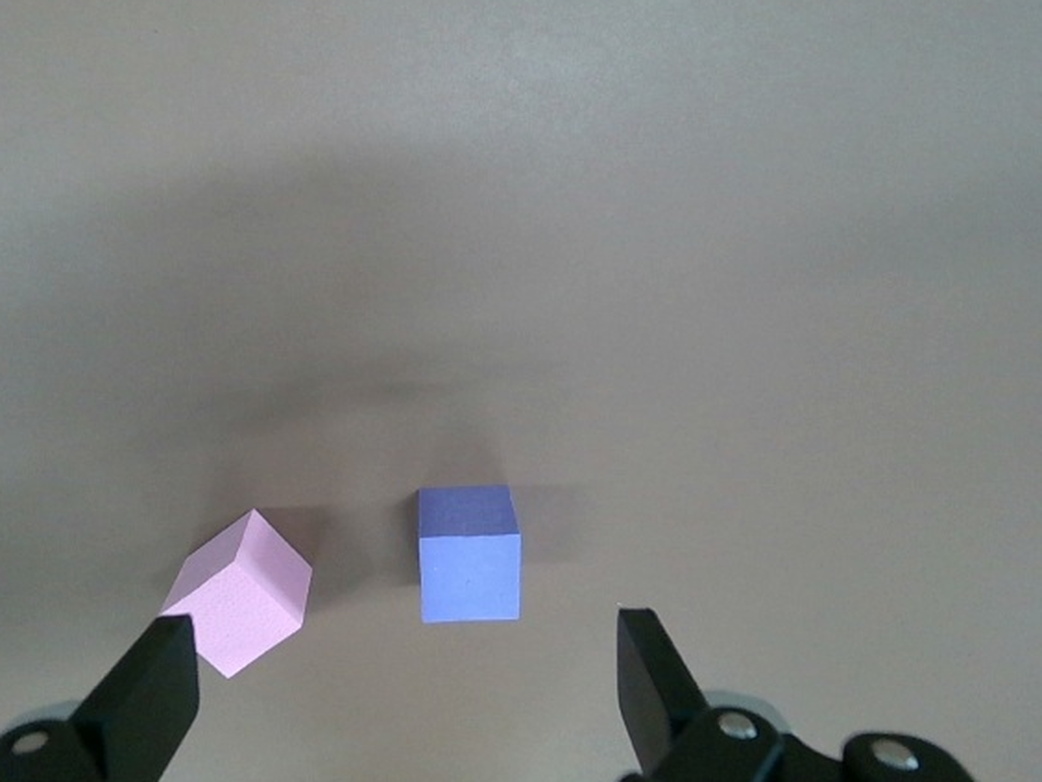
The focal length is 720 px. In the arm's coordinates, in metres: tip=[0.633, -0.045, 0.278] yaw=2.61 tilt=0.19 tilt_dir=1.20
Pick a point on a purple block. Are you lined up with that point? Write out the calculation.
Purple block: at (470, 535)
Where the gripper would land: (417, 323)
Gap right in the picture ≈ 0.028 m
Gap up in the picture ≈ -0.115 m
Picture right, in the arm's axes = (cos(yaw), sin(yaw)) = (cos(2.61), sin(2.61)) = (-0.862, 0.507)
Picture up, in the arm's axes = (-sin(yaw), cos(yaw)) = (-0.507, -0.862)
Move = gap right * picture right + gap up * picture up = 0.028 * (-0.862, 0.507) + (-0.115) * (-0.507, -0.862) = (0.034, 0.113) m
Goal = tip + move = (0.633, -0.045) + (0.034, 0.113) = (0.667, 0.068) m
Distance to move = sqrt(0.034^2 + 0.113^2) = 0.118 m
Lined up (within 0.02 m)? 0.118 >= 0.02, so no
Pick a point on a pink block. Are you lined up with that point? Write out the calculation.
Pink block: at (242, 583)
Where the gripper would land: (417, 323)
Gap right in the picture ≈ -0.105 m
Gap up in the picture ≈ -0.137 m
Picture right, in the arm's axes = (cos(yaw), sin(yaw)) = (cos(2.61), sin(2.61)) = (-0.862, 0.507)
Picture up, in the arm's axes = (-sin(yaw), cos(yaw)) = (-0.507, -0.862)
Move = gap right * picture right + gap up * picture up = -0.105 * (-0.862, 0.507) + (-0.137) * (-0.507, -0.862) = (0.160, 0.065) m
Goal = tip + move = (0.633, -0.045) + (0.160, 0.065) = (0.793, 0.020) m
Distance to move = sqrt(0.160^2 + 0.065^2) = 0.173 m
Lined up (within 0.02 m)? 0.173 >= 0.02, so no
